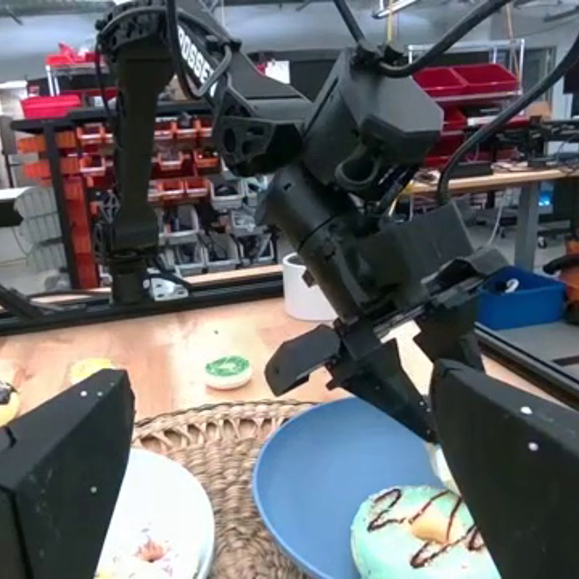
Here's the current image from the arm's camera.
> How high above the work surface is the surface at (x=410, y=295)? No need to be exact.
13 cm
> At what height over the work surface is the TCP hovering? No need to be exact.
18 cm
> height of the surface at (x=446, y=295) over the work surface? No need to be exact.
12 cm
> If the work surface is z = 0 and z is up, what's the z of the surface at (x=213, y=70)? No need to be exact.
28 cm
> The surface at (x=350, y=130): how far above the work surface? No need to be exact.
23 cm
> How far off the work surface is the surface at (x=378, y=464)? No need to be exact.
0 cm
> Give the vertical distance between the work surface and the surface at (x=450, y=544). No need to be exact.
3 cm
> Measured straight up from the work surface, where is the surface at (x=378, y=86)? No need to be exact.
25 cm
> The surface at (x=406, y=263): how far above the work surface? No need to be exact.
15 cm
